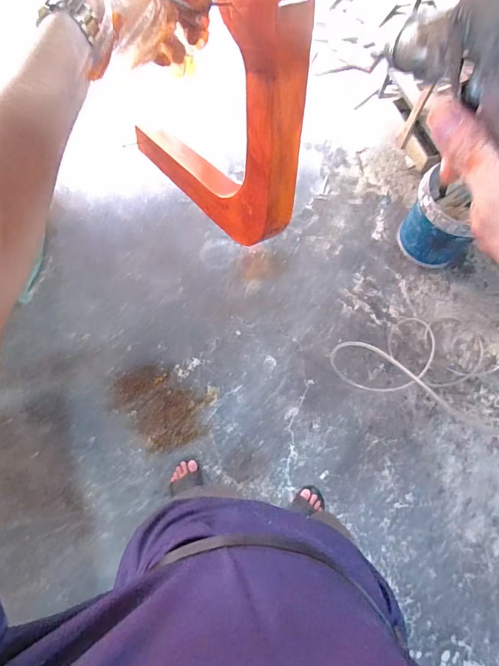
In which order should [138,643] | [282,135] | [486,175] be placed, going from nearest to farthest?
[486,175] < [138,643] < [282,135]

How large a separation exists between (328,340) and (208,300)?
461 millimetres

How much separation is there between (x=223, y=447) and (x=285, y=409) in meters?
0.246

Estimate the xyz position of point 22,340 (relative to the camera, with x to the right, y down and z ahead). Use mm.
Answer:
(-783, 26, 1416)

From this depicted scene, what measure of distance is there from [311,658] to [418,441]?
1206mm

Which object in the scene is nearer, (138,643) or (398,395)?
(138,643)

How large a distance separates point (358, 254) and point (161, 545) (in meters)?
1.337

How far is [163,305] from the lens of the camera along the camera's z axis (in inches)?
58.40

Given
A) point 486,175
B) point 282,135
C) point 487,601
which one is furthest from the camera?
point 487,601

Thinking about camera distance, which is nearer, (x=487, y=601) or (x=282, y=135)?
(x=282, y=135)

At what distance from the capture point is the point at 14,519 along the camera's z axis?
4.174 ft

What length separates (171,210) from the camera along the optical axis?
1.581 metres

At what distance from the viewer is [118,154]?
154.0 centimetres

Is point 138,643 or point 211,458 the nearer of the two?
point 138,643

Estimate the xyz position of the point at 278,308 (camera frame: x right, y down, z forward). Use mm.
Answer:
(109, -92, 1517)

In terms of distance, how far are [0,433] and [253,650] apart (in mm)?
1334

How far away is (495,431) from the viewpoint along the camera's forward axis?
4.452ft

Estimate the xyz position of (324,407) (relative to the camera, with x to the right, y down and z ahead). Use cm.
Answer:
(25.6, 25.4, 140.5)

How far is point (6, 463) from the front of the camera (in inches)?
51.74

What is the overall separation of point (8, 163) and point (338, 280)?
1383 millimetres

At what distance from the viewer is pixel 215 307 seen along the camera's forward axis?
1.498 metres

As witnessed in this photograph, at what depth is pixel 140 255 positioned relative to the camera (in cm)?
155.2

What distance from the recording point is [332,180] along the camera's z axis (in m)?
1.681
